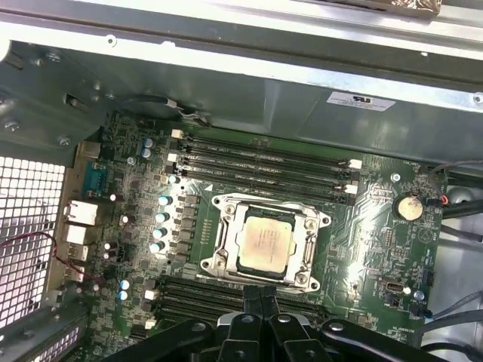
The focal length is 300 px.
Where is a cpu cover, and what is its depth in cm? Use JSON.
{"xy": [226, 240], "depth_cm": 25.3}
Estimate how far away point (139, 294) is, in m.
0.26
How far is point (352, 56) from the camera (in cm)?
10.8
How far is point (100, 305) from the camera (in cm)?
26.2
